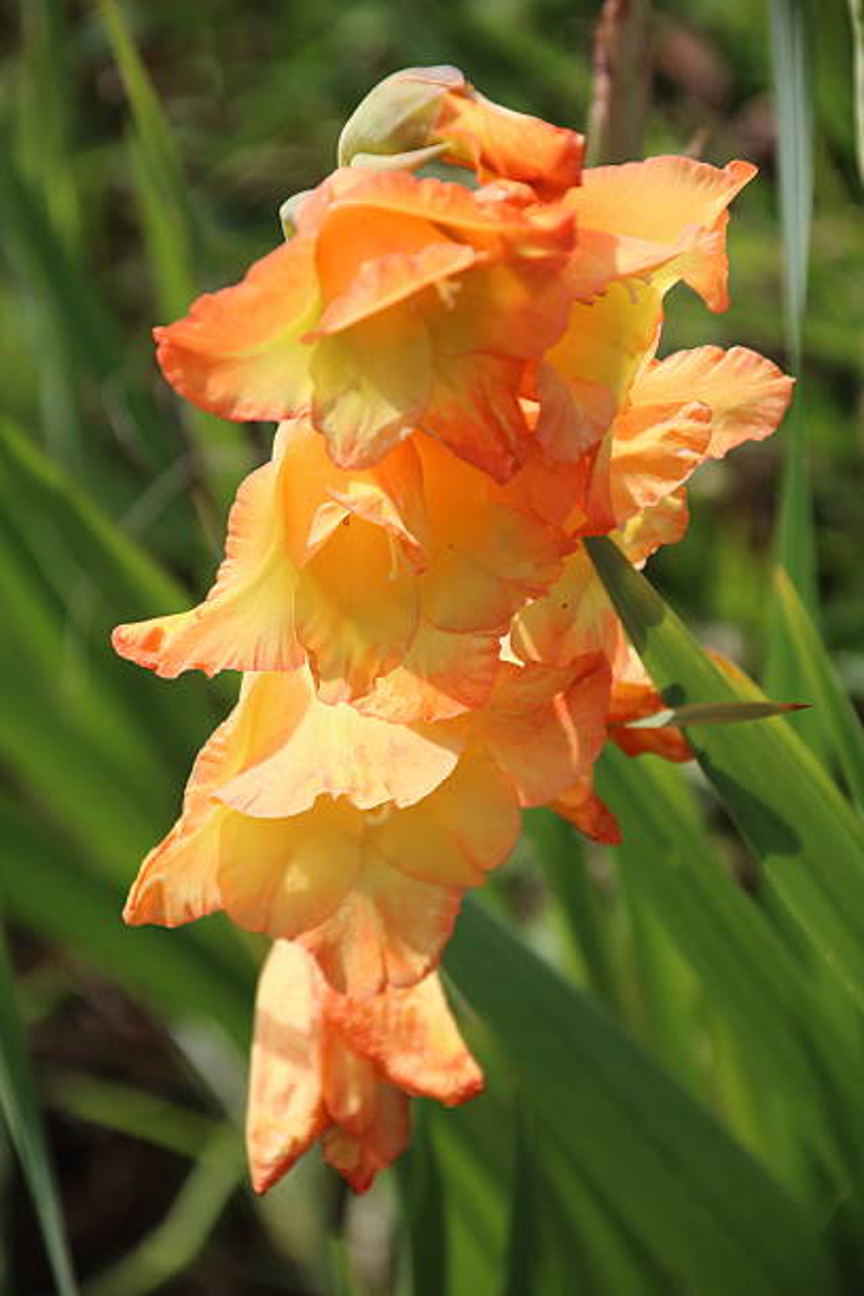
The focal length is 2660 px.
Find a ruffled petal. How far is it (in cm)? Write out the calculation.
Pixel: (284, 1066)
Endpoints: (265, 1191), (293, 945)
Span in the image = √((293 - 265)² + (1191 - 945)²) = 248 px
Actual span ≈ 7.8 cm
Depth = focal length · actual span / span in the image = 2660 · 7.8 / 248 = 83.7 cm
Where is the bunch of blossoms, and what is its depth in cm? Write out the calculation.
Pixel: (428, 568)
Endpoints: (276, 1178), (530, 119)
Span in the image = √((530 - 276)² + (1178 - 119)²) = 1089 px
Actual span ≈ 28.8 cm
Depth = focal length · actual span / span in the image = 2660 · 28.8 / 1089 = 70.3 cm
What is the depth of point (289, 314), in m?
0.659
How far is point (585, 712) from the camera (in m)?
0.737
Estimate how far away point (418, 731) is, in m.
0.724
